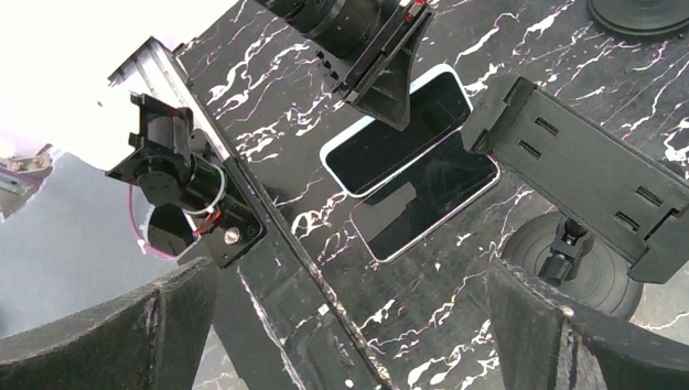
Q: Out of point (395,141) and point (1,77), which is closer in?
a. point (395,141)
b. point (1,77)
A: b
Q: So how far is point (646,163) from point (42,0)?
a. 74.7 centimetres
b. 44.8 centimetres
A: a
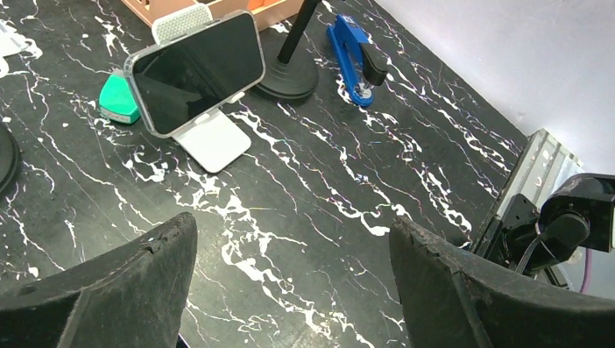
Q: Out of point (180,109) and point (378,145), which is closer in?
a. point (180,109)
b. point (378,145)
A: a
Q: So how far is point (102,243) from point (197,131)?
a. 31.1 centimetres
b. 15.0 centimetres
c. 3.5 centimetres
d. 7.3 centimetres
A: b
